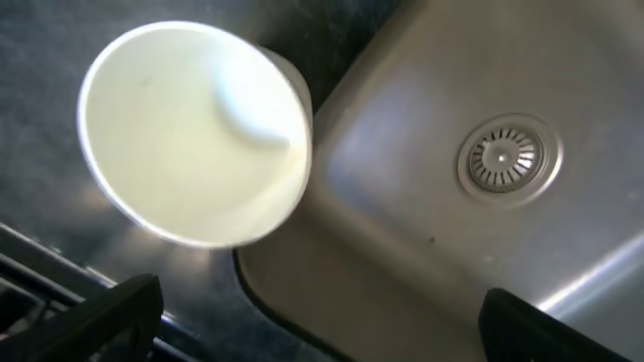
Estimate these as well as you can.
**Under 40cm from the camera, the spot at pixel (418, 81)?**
Yes.

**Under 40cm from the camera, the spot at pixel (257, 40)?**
Yes.

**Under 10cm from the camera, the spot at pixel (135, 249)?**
No.

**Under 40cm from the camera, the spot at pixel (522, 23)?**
Yes.

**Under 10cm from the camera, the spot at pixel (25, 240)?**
No.

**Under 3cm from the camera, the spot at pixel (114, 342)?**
No.

